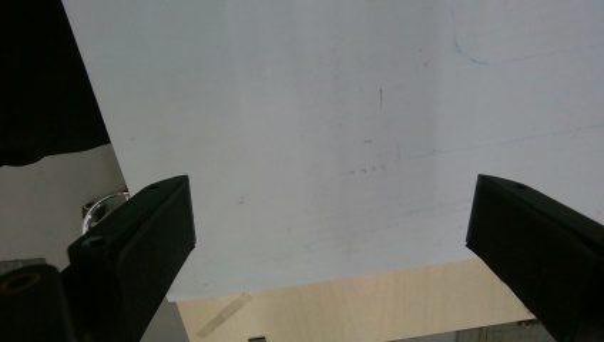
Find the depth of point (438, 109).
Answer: 0.27 m
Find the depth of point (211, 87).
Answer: 0.25 m
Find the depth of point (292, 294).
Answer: 0.34 m
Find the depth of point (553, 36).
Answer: 0.26 m
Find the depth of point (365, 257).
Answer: 0.32 m
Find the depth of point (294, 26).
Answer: 0.24 m
